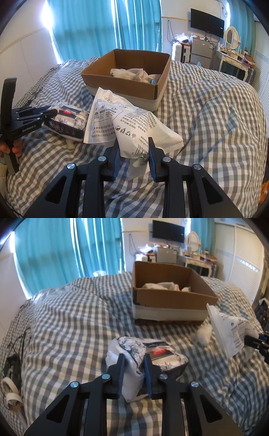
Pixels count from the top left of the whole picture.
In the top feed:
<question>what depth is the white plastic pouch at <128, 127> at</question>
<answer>Roughly 0.102 metres.</answer>
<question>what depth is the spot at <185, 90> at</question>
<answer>Roughly 0.323 metres.</answer>
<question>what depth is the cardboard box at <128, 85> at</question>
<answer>Roughly 0.220 metres.</answer>
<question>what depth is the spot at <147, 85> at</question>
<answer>Roughly 0.199 metres.</answer>
